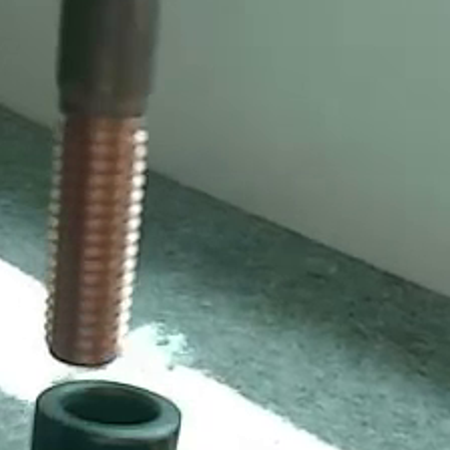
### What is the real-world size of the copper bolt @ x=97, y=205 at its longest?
Around 3 cm, longest side.

